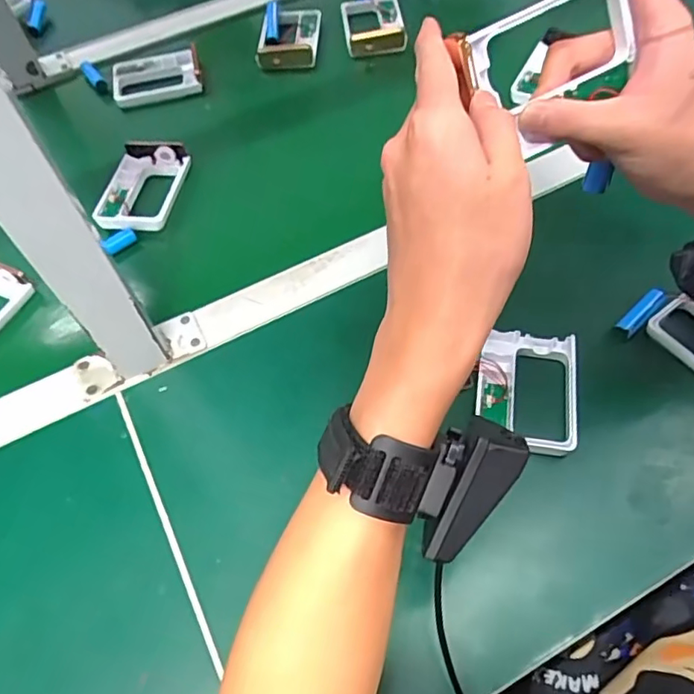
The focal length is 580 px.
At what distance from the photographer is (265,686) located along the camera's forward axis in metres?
0.238

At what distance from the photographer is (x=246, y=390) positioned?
1.442 ft

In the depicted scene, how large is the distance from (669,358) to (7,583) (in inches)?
19.07

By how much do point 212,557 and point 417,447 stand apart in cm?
19.8

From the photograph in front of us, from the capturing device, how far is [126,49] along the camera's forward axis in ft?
2.331

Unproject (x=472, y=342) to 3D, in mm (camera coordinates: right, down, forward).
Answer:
(53, -2, 241)

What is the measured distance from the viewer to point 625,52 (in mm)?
303

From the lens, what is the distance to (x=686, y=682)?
0.287m

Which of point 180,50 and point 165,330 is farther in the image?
point 180,50

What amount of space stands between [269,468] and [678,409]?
29.1 centimetres

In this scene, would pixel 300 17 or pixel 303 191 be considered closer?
pixel 303 191

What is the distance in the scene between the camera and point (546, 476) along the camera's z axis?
0.390m

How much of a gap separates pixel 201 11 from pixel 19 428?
1.901 feet

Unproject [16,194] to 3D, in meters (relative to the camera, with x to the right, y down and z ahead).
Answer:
(-0.167, -0.077, 0.292)

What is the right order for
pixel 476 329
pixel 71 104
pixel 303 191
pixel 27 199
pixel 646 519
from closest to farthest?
pixel 476 329
pixel 27 199
pixel 646 519
pixel 303 191
pixel 71 104

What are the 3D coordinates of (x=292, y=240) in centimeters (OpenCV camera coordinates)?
(-6.6, -12.8, 69.8)

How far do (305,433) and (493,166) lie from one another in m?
0.240

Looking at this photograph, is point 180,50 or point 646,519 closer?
point 646,519

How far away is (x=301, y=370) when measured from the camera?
1.473 feet

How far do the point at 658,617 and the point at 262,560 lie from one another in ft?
0.949

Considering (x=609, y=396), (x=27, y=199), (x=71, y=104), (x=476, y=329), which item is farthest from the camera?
(x=71, y=104)

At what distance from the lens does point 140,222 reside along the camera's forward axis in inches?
20.77

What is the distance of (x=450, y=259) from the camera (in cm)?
23.7
